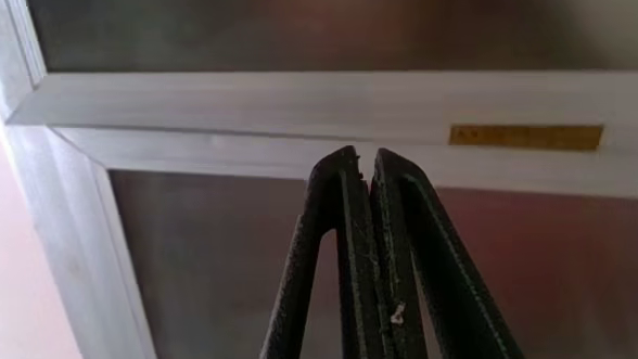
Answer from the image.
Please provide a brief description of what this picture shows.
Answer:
The picture shows a black gripper in front of a pale, metallic-looking frame with dark panels, with a small brownish-yellow strip attached to its horizontal bar.
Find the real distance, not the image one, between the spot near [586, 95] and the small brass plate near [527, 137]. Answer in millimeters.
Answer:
Approx. 41 mm.
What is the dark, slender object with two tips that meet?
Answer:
It appears to be the black fingers of a gripper.
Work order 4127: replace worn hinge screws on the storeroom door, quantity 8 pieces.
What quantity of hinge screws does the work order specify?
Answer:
The work order specifies 8 pieces.
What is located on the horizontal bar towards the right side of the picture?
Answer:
A brownish-yellow rectangular strip
